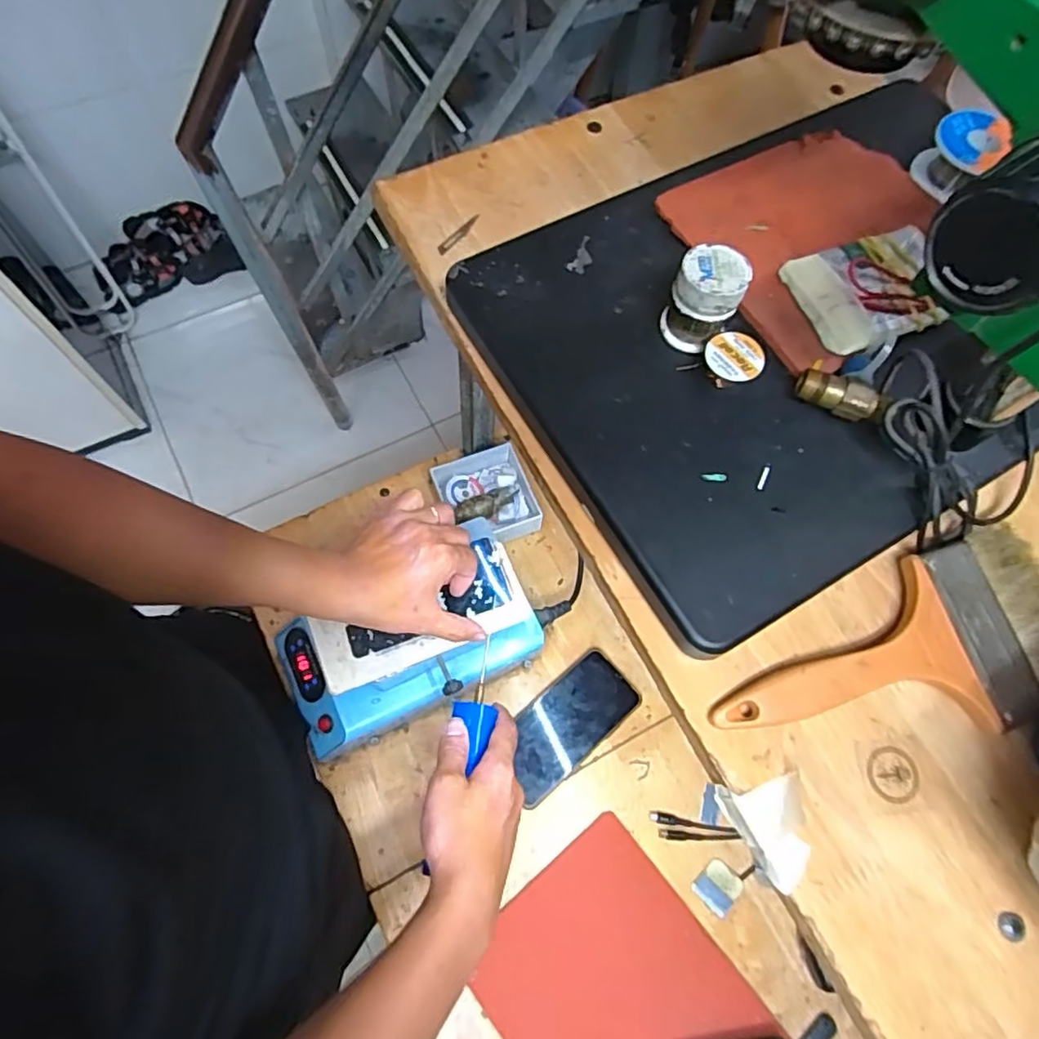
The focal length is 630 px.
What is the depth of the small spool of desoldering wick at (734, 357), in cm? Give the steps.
Edges: (703, 357), (765, 357)
Actual size across the view ≈ 3.3 cm
Size in pixels = 765 − 703 = 62 px
Distance from the camera = focal length × actual size ÷ size in pixels = 630 × 3.3 ÷ 62 = 33.5 cm
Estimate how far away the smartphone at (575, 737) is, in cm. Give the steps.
Edges: (515, 773), (623, 676)
Actual size across the view ≈ 15.4 cm
Size in pixels = √((623 − 515)² + (773 − 676)²) = 145 px
Distance from the camera = focal length × actual size ÷ size in pixels = 630 × 15.4 ÷ 145 = 66.9 cm
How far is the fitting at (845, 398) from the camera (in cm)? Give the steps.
Edges: (798, 376), (880, 413)
Actual size across the view ≈ 4.6 cm
Size in pixels = √((880 − 798)² + (413 − 376)²) = 90 px
Distance from the camera = focal length × actual size ÷ size in pixels = 630 × 4.6 ÷ 90 = 32.2 cm
